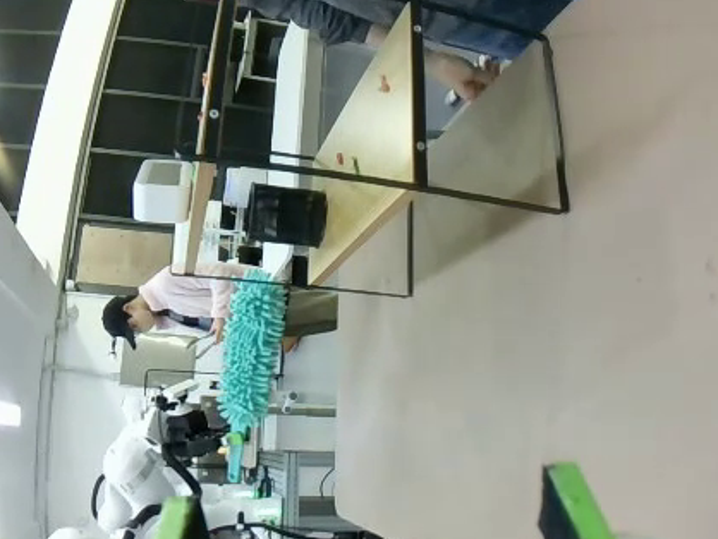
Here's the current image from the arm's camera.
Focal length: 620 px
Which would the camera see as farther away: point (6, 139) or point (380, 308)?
point (6, 139)

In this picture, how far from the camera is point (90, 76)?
roughly 5643 millimeters

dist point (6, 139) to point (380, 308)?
roughly 5579 millimeters

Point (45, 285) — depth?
roughly 5163 millimeters

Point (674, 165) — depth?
roughly 437 millimeters

